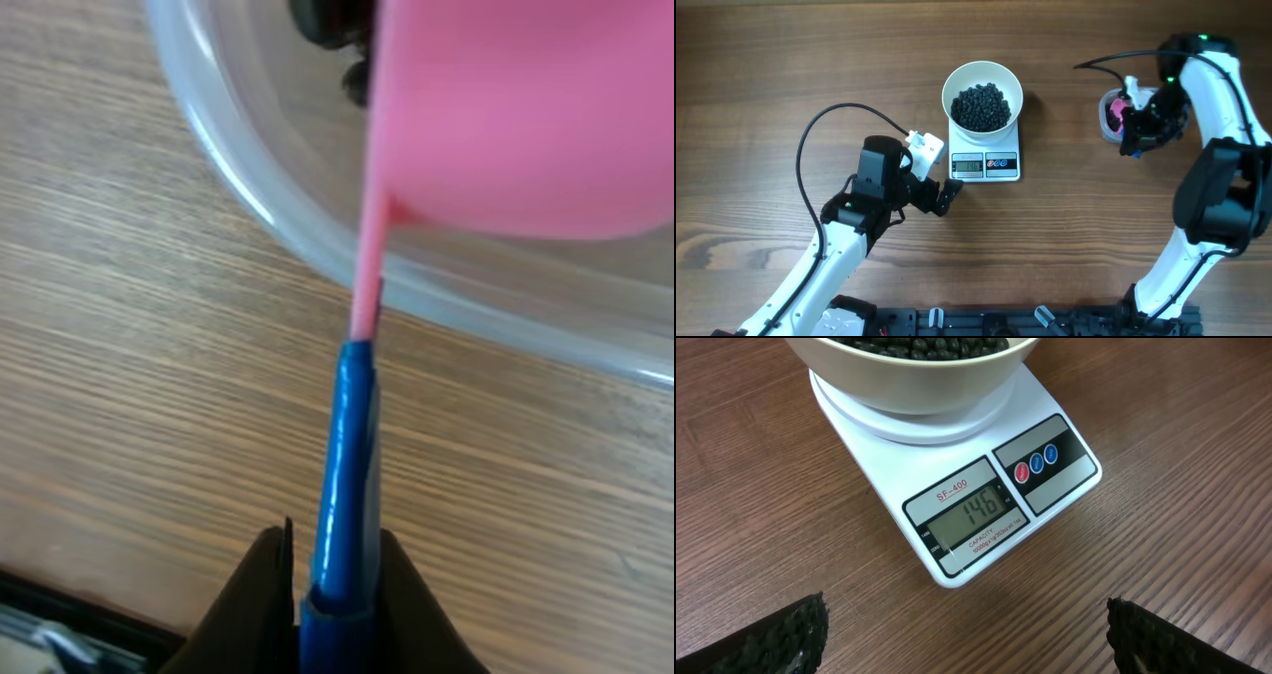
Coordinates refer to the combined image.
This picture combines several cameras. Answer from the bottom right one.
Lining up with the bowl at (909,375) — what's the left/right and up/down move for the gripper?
left 2.8 centimeters and up 6.6 centimeters
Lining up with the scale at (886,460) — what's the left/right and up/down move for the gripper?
left 5.7 centimeters and up 1.4 centimeters
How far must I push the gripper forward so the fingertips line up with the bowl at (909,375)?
7.1 centimeters
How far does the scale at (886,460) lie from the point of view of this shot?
19.3 centimeters
